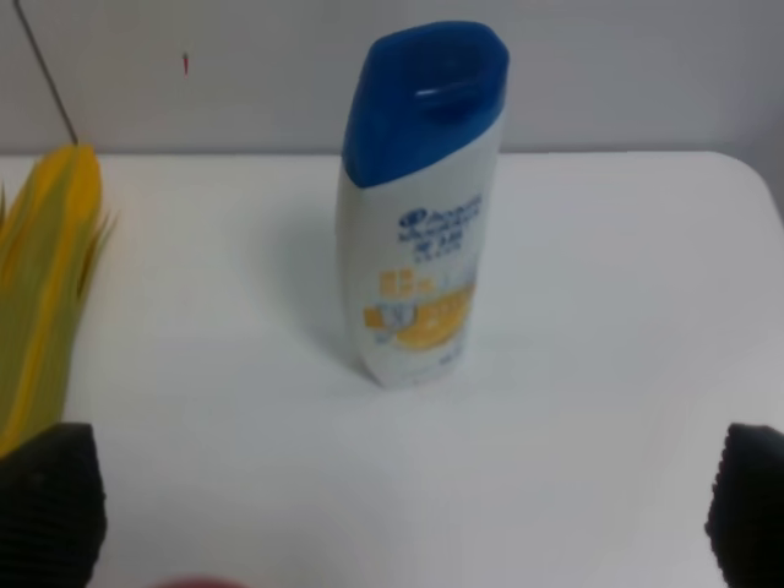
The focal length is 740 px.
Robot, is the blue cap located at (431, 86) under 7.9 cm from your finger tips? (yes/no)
No
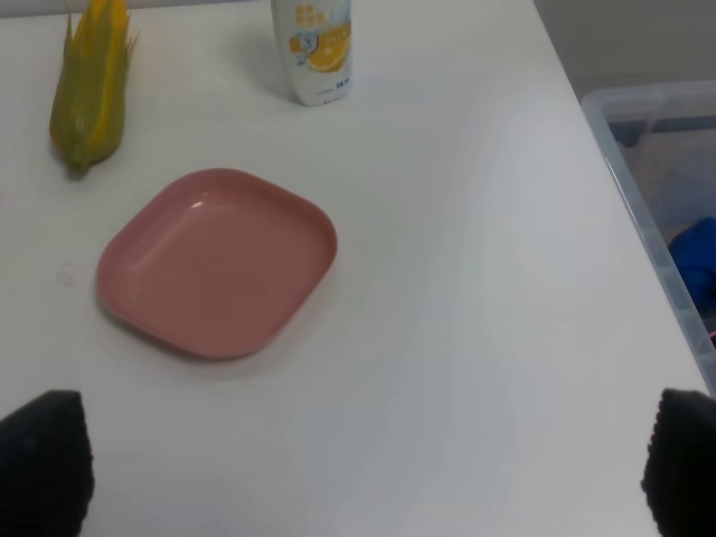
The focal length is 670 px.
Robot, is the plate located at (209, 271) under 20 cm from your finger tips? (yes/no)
No
